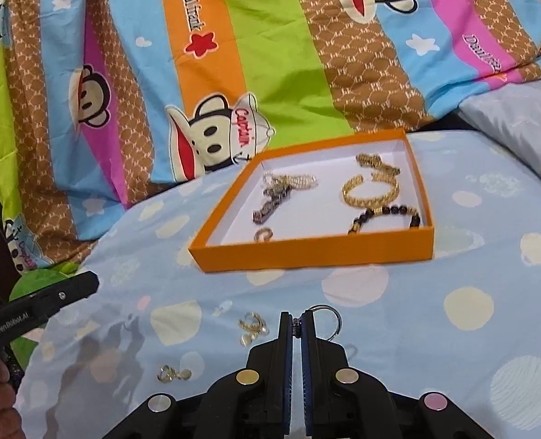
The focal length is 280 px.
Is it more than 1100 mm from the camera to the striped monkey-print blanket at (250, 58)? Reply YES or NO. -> NO
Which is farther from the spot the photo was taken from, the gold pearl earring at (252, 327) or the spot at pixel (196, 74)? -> It's the spot at pixel (196, 74).
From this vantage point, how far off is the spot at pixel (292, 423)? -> The spot at pixel (292, 423) sits about 127 mm away.
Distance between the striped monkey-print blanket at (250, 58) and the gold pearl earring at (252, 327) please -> Around 495 mm, point to point.
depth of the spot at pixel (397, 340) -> I'd say 147 mm.
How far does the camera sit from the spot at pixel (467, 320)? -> I'd estimate 135 mm.
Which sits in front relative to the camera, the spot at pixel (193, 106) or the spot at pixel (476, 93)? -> The spot at pixel (476, 93) is the nearer one.
